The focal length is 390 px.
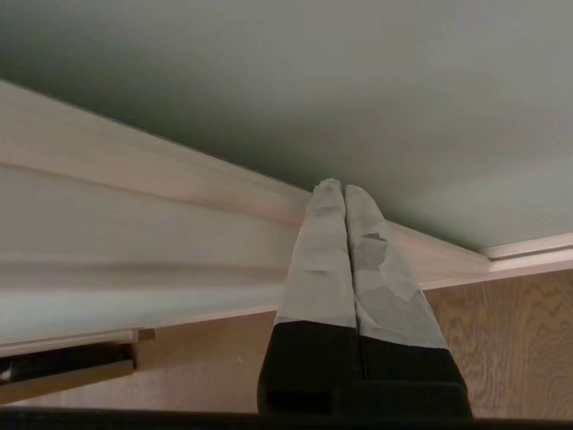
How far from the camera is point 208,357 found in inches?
41.67

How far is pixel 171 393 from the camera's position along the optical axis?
1.114 metres

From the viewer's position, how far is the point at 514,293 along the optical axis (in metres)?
0.707

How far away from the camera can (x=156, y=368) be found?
1.161 meters

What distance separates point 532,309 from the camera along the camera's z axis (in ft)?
2.258

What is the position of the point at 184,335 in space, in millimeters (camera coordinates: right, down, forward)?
(-291, 346, 1117)

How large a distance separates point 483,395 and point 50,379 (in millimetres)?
1022

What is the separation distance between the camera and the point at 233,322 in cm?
101.9

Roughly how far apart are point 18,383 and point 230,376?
50.9cm

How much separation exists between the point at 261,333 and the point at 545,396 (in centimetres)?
61.6

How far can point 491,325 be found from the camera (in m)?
0.718

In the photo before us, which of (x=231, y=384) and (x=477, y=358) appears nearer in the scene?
(x=477, y=358)

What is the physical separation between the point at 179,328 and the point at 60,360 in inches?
13.47

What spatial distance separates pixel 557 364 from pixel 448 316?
0.650ft

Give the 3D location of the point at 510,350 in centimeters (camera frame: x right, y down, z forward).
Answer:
(42.1, 25.6, 69.6)

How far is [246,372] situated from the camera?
0.984m

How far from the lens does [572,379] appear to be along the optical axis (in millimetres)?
643

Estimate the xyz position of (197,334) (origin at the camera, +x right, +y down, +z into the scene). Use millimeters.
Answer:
(-250, 337, 1092)

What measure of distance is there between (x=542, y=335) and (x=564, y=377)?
0.249ft
